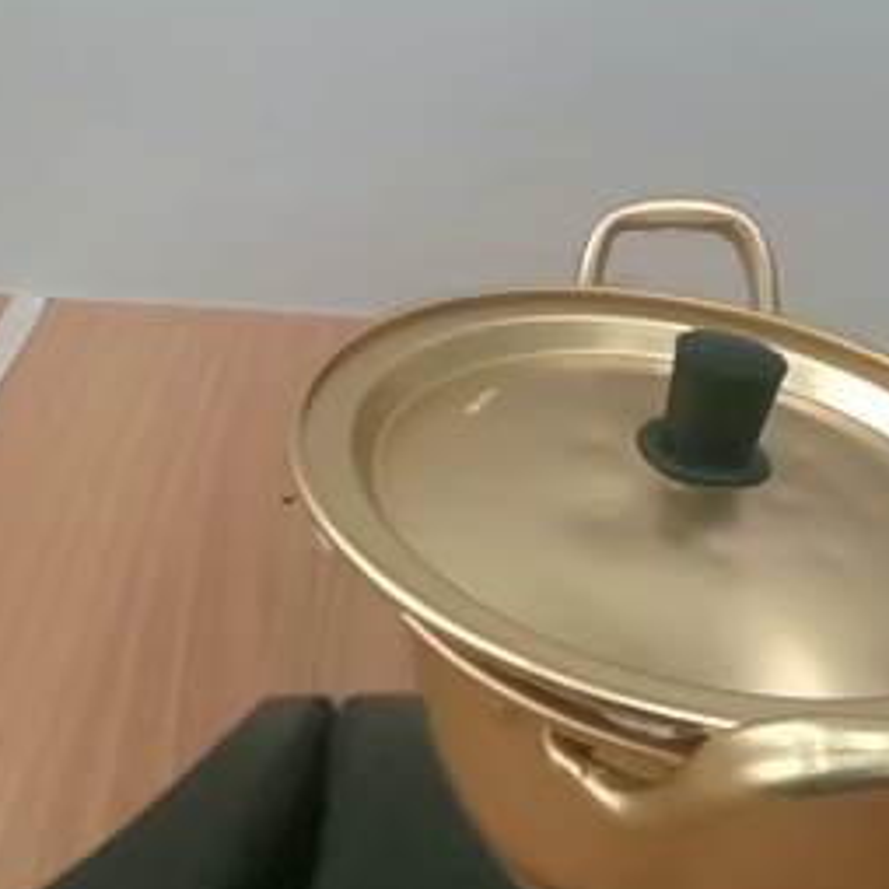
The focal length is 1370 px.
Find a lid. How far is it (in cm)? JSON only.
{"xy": [684, 509], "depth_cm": 27.1}
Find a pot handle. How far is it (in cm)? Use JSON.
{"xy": [771, 761], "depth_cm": 21.0}
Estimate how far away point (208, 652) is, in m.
0.338
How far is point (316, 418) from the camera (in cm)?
28.2
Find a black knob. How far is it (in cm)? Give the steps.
Location: (726, 386)
Edges: (697, 485), (724, 333)
Apparent size = sqrt((724 - 697)**2 + (485 - 333)**2) = 154 px
Actual size ~ 3.2 cm
Depth = focal length * actual size / apparent size = 1370 * 3.2 / 154 = 28.5 cm
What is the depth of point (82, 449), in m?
0.409
